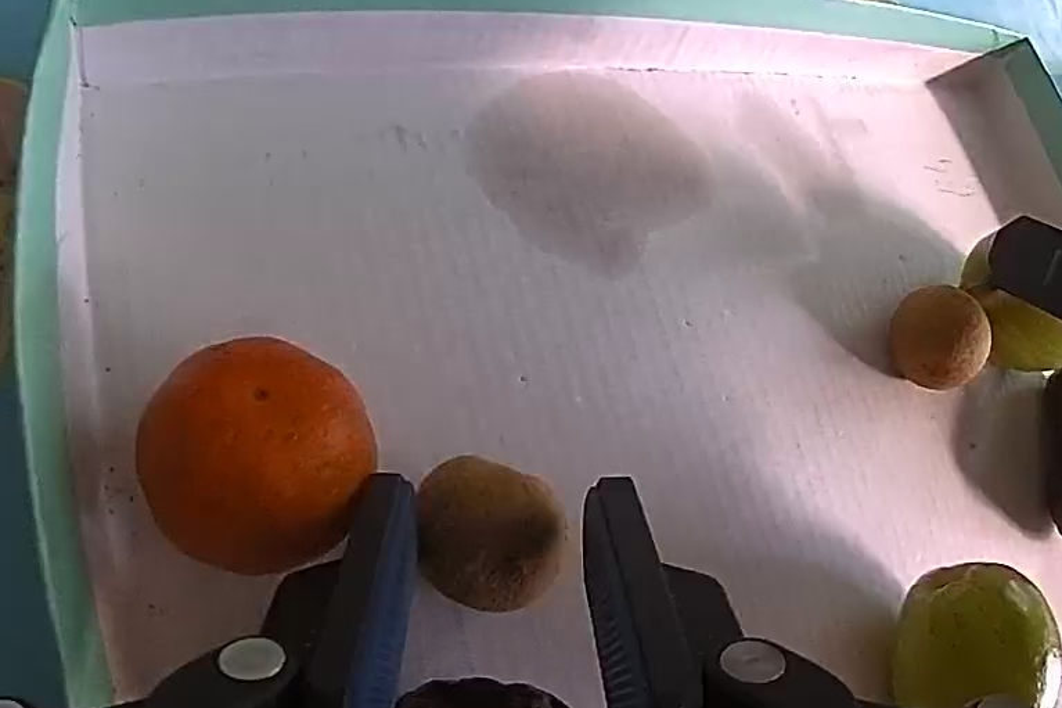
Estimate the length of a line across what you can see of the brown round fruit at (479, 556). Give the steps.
Real span ≈ 2.4 cm
Opposite edges: (465, 607), (507, 464)
Span in pixels = √((507 − 465)² + (607 − 464)²) = 149 px
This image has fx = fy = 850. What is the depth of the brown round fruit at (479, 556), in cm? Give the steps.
Depth = focal length × real span ÷ span in pixels = 850 × 2.4 ÷ 149 = 13.7 cm
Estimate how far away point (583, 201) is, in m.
0.182
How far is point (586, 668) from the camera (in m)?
0.140
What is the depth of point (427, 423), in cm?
15.0
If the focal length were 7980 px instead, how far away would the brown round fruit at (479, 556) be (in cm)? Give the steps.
Depth = focal length × real span ÷ span in pixels = 7980 × 2.4 ÷ 149 = 128.5 cm
